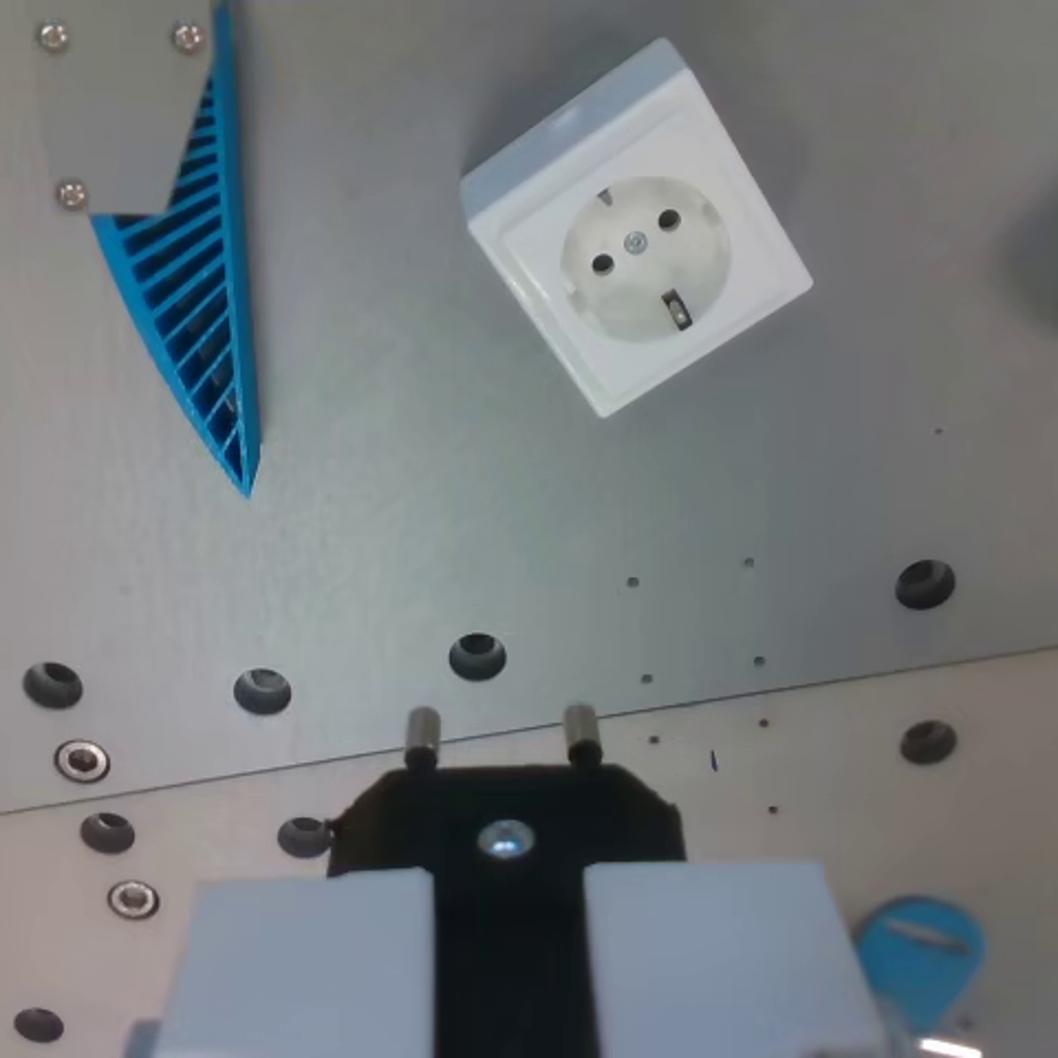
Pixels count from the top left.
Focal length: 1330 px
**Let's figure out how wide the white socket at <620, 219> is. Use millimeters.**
Looks like 59 millimeters.

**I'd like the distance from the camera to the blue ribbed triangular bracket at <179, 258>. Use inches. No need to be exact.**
That's 13 inches.

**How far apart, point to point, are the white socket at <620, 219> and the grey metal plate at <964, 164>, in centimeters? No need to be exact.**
roughly 10 centimeters

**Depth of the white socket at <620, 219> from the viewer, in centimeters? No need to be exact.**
Around 32 centimeters.

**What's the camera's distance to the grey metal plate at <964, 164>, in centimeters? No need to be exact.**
Maybe 36 centimeters.

